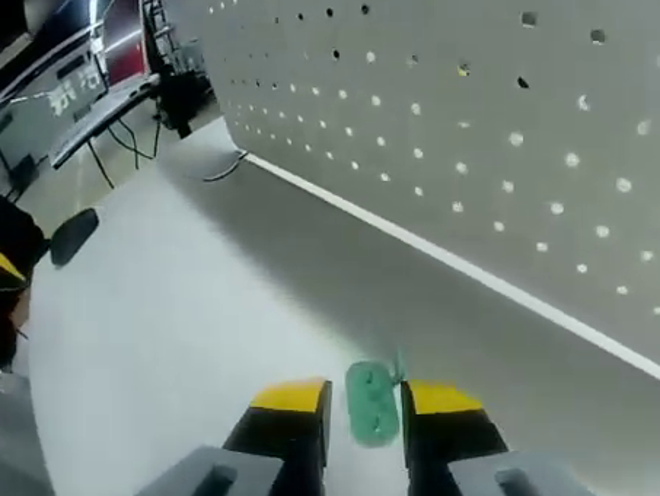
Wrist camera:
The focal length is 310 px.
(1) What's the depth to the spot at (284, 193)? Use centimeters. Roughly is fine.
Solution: I'd estimate 29 centimeters.
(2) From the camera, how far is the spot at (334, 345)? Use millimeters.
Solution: Around 175 millimeters.
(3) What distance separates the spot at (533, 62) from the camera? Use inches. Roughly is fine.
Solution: About 3 inches.
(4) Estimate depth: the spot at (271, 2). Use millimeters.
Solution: Looks like 150 millimeters.
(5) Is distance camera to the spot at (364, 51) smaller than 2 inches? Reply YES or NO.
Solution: NO
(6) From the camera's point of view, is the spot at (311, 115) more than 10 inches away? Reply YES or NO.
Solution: NO
